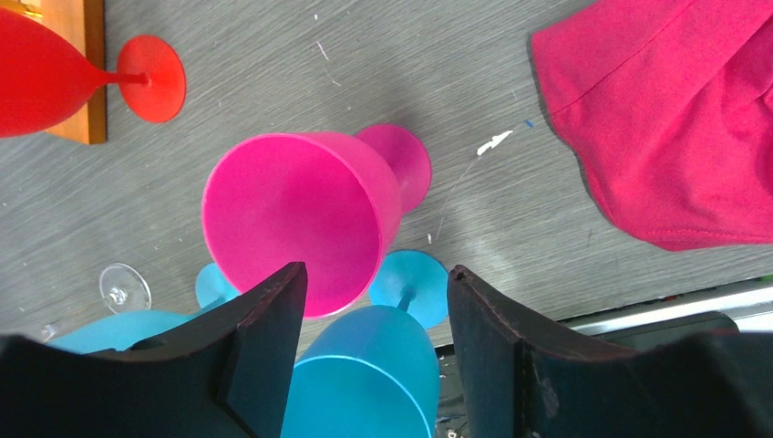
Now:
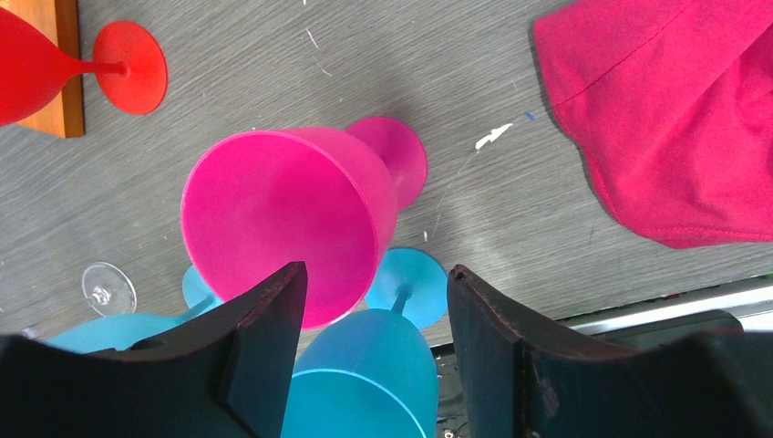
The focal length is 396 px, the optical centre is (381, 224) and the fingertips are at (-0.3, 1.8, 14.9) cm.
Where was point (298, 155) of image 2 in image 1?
[311, 157]
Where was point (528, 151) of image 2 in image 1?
[527, 156]
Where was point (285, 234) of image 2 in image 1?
[298, 233]
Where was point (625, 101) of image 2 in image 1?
[618, 109]
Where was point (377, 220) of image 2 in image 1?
[383, 220]
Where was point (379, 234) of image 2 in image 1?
[384, 232]
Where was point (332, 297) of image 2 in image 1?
[339, 290]
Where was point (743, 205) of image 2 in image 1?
[733, 208]
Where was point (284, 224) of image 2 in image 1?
[297, 224]
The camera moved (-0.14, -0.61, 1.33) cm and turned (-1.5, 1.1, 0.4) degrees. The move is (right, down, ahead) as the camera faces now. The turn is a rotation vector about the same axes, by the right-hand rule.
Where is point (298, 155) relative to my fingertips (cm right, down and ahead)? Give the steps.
Match in image 1: (311, 157)
Lens distortion: small
Corrected for the turn = (311, 157) rotated by (1.5, -1.1, -0.4) degrees = (302, 147)
Shift in y = 147 - 155 = -8 px, too small to triangulate
Depth ≈ 19.5 cm
Right of the camera = (x - centre x) * depth / focal length = (298 - 381) * 19.5 / 396 = -4.1 cm
Down from the camera = (y - centre y) * depth / focal length = (155 - 224) * 19.5 / 396 = -3.4 cm
From the fingertips = (right, down, depth) - fingertips = (-4.1, -3.4, 19.5) - (-0.3, 1.8, 14.9) = (-3.8, -5.2, 4.6) cm
If I closed now, would that point be between the fingertips? no
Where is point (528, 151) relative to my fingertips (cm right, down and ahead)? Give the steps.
Match in image 1: (527, 156)
Lens distortion: small
Corrected for the turn = (527, 156) rotated by (1.5, -1.1, -0.4) degrees = (519, 145)
Shift in x = 519 - 528 = -9 px, too small to triangulate
Depth ≈ 27.6 cm
Right of the camera = (x - centre x) * depth / focal length = (528 - 381) * 27.6 / 396 = 10.2 cm
Down from the camera = (y - centre y) * depth / focal length = (151 - 224) * 27.6 / 396 = -5.1 cm
From the fingertips = (right, down, depth) - fingertips = (10.2, -5.1, 27.6) - (-0.3, 1.8, 14.9) = (10.5, -6.9, 12.7) cm
If I closed now, would that point be between the fingertips? no
